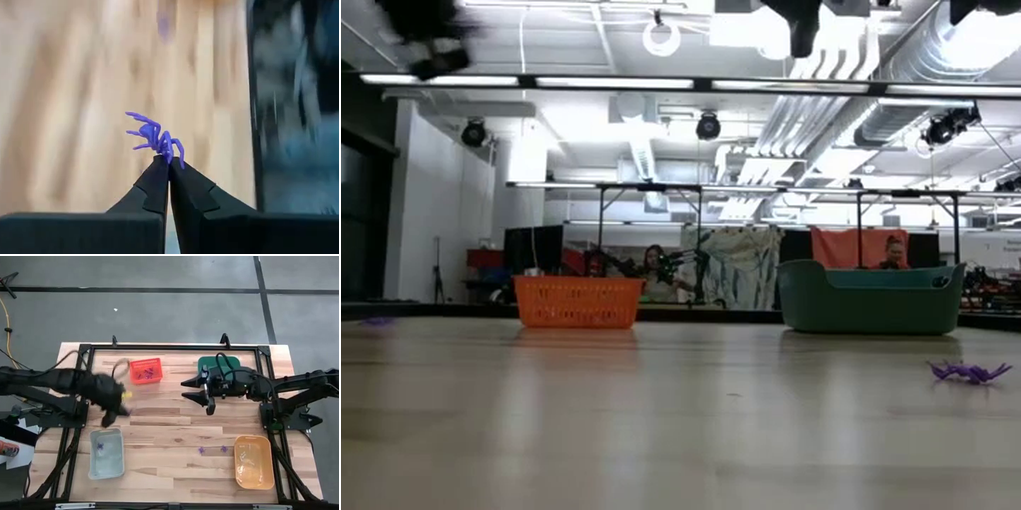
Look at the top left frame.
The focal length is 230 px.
**Please report the distance between the lens and point (146, 157). A rough figure will do. Say it as you would aloud.**
thirty-four centimetres

**How far back is point (215, 41) relative to point (244, 185), as seen by the camera? A rough figure will do. Say it as you would aloud.**
eight centimetres

**does point (245, 189) sit further than 53 centimetres away from the lens
True or false?**
false

**What distance separates point (43, 91) from point (245, 189)? A rough figure will do. Say it as you would aloud.**
thirty-seven centimetres

